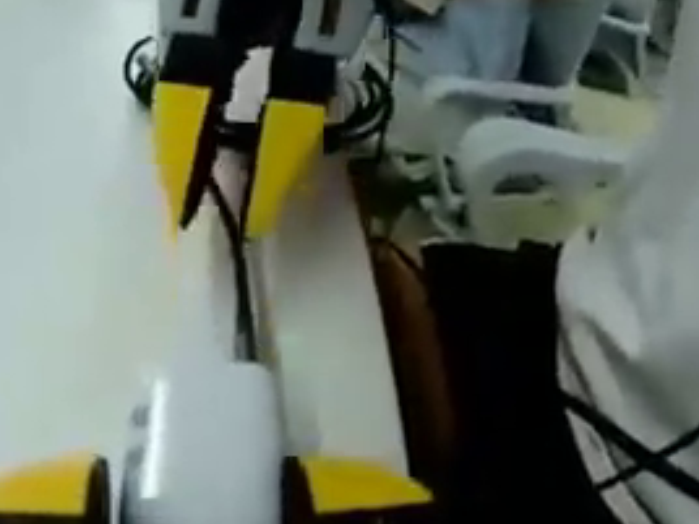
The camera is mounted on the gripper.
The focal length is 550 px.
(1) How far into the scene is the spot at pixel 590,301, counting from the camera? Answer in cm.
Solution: Depth: 35.2 cm.
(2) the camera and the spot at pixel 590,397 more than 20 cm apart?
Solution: Yes
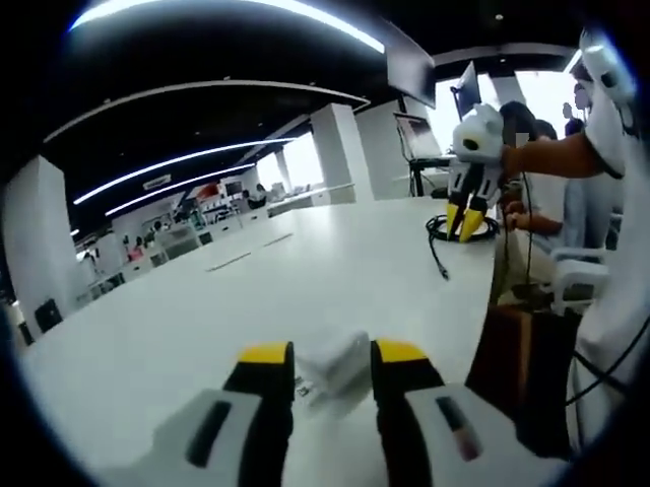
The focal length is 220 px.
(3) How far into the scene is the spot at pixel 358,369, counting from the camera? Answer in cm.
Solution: Depth: 13.5 cm.
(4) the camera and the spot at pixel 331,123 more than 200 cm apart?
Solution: Yes
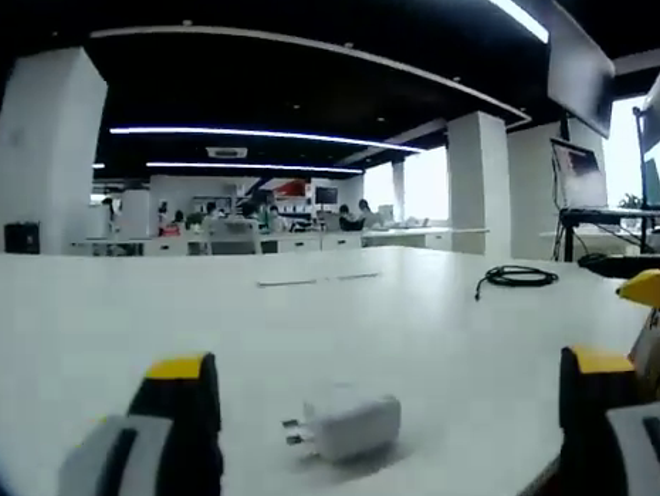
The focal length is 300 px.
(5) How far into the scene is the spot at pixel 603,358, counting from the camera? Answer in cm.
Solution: Depth: 6.2 cm.
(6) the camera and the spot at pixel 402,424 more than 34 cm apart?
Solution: No
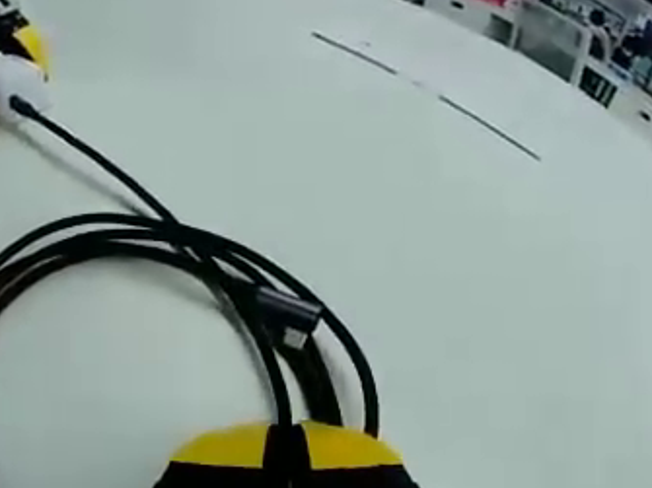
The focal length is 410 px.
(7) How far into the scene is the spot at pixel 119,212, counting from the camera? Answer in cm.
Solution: Depth: 16.3 cm.
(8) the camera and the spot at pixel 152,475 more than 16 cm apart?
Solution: No
